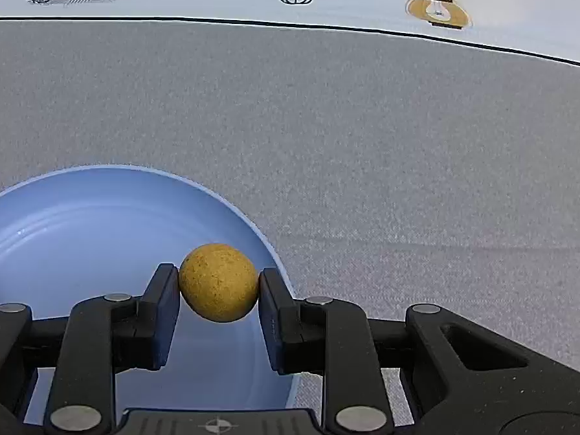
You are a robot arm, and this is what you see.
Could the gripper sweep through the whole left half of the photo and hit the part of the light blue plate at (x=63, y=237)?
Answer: Yes.
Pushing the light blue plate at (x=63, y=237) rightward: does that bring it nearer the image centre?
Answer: Yes.
